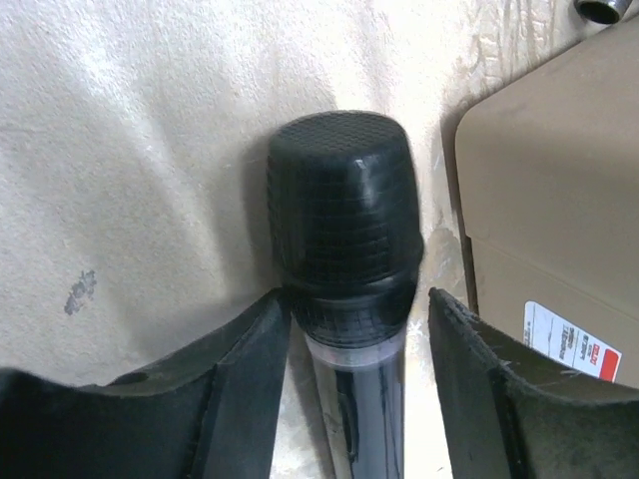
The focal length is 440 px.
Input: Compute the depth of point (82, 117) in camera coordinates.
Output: 10.5 cm.
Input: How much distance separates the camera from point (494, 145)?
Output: 14.1 cm.
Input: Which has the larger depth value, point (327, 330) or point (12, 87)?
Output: Point (327, 330).
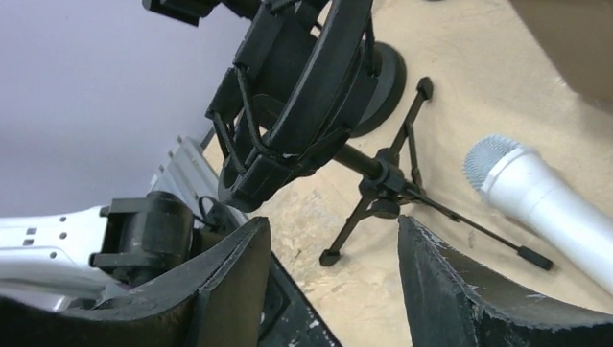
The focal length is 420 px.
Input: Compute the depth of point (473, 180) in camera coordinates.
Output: 28.2 cm.
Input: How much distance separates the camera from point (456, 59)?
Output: 37.4 cm.
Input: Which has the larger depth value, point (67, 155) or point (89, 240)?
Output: Point (67, 155).
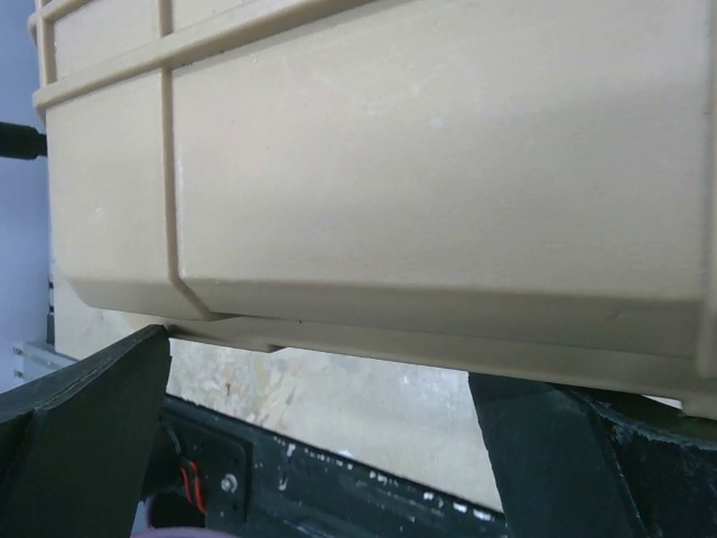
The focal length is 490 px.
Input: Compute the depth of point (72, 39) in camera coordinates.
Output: 11.5 cm.
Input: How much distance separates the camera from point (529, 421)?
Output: 10.8 cm.
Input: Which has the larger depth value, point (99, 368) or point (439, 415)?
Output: Point (439, 415).
